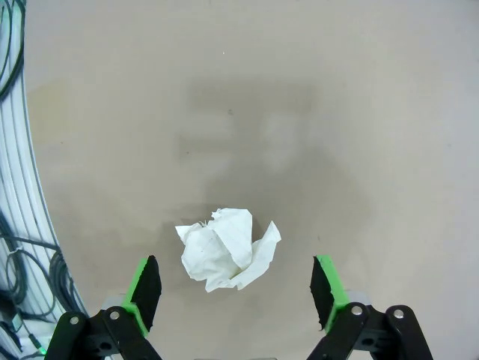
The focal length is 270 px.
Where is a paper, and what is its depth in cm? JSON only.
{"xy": [220, 255], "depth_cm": 15.5}
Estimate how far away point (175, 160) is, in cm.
16.9
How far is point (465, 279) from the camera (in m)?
0.191
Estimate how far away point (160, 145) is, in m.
0.167
